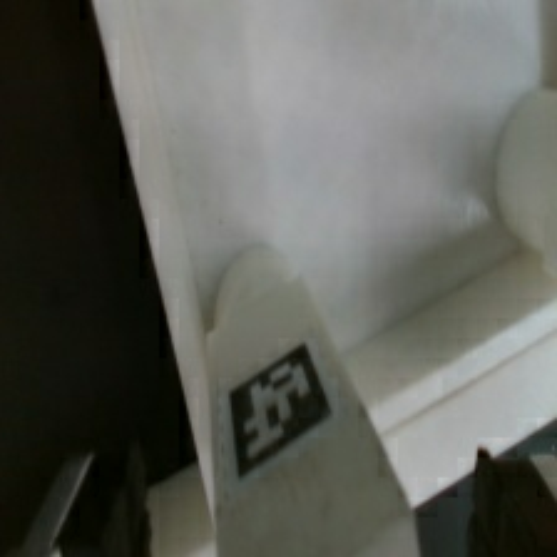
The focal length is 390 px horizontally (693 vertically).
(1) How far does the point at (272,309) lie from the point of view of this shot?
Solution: The camera is 0.11 m from the point at (272,309).
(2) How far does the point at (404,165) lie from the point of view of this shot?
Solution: The camera is 0.15 m from the point at (404,165).
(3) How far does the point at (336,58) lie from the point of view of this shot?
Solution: The camera is 0.14 m from the point at (336,58).
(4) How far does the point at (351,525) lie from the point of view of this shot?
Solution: The camera is 0.06 m from the point at (351,525).
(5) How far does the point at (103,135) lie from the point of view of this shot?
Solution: The camera is 0.13 m from the point at (103,135).
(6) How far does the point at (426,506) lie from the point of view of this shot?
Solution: The camera is 0.18 m from the point at (426,506).
